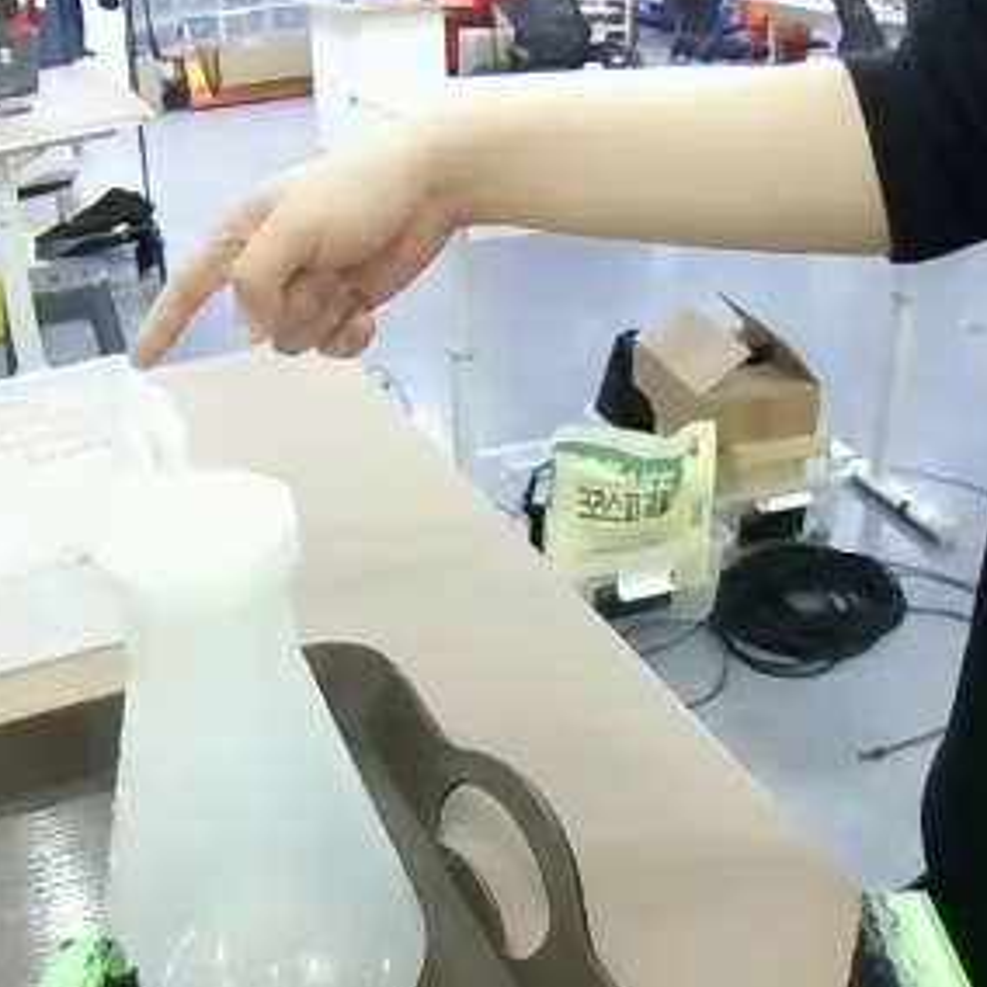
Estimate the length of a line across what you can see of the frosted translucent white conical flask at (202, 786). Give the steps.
Real size ≈ 6.5 cm
Edge pixels: (116, 814), (342, 743)
Size in pixels = √((342 - 116)² + (814 - 743)²) = 237 px
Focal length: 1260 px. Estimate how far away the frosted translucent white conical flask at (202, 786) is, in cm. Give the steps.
Depth = focal length · real size / size in pixels = 1260 · 6.5 / 237 = 34.6 cm
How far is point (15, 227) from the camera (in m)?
2.160
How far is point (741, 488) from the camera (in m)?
2.183
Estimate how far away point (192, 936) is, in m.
0.337
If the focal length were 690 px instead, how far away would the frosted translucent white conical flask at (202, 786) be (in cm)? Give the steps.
Depth = focal length · real size / size in pixels = 690 · 6.5 / 237 = 18.9 cm
